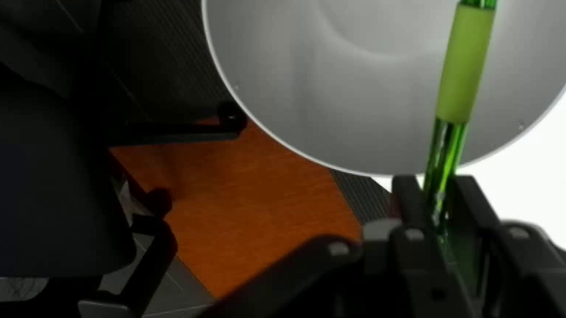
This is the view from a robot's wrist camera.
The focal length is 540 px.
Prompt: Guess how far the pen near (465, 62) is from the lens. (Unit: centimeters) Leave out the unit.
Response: 14.6

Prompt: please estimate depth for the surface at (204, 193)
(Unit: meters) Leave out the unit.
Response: 1.432

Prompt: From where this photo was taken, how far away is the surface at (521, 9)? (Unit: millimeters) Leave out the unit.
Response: 266

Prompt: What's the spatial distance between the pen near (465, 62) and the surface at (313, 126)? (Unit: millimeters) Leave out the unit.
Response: 157

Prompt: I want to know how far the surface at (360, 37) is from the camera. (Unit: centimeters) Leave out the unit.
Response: 30.9

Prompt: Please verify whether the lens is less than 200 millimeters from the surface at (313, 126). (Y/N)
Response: N

